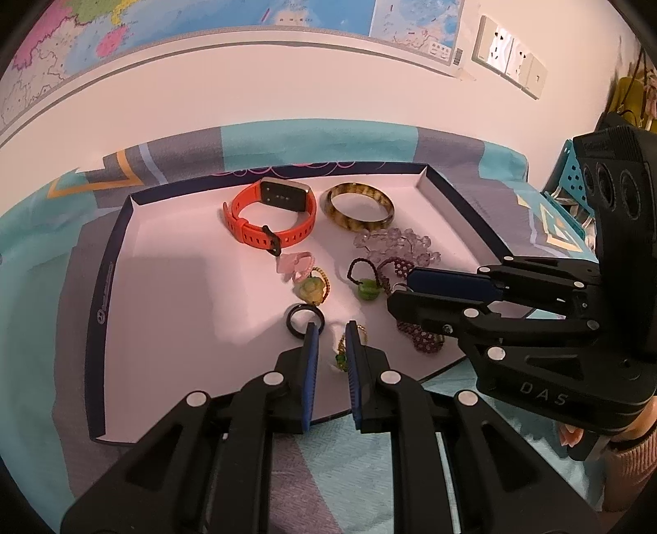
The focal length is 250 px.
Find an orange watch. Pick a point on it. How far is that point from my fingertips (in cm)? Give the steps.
Where the fingertips would meet: pixel (329, 331), depth ≈ 13.1 cm
Orange watch: pixel (290, 195), depth ≈ 19.6 cm
Ahead = object depth - fingertip depth = 19.6 - 13.1 = 6.5 cm
Right of the fingertips ≈ -3.2 cm
Down from the fingertips ≈ -9.1 cm
Total distance = √(ahead² + right² + down²) = √(6.5² + (-3.2)² + (-9.1)²) = 11.6 cm
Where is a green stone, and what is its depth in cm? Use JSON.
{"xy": [368, 290], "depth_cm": 15.9}
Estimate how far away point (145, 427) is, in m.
0.086
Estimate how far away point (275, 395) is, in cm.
7.2
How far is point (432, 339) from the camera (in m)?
0.145
